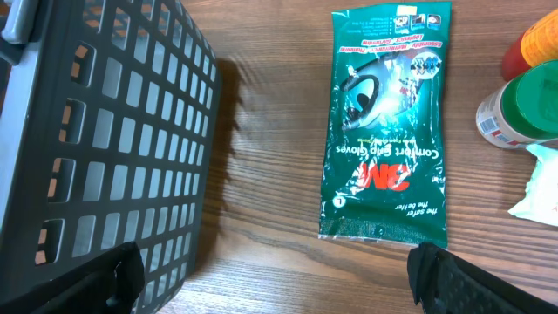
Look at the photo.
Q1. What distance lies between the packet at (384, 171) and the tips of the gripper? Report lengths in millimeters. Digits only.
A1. 267

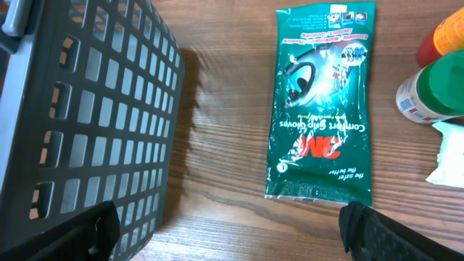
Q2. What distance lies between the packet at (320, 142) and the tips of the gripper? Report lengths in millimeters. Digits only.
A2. 267

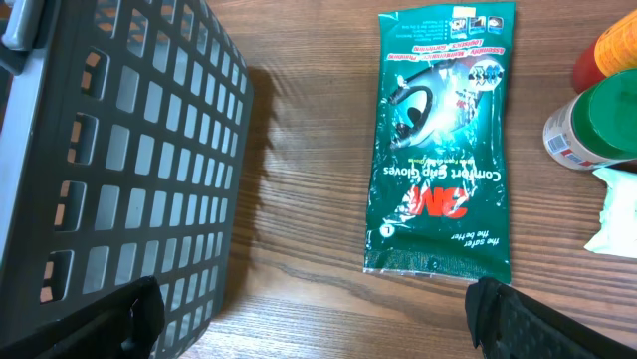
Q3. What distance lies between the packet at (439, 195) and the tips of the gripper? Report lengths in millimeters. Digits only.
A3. 267

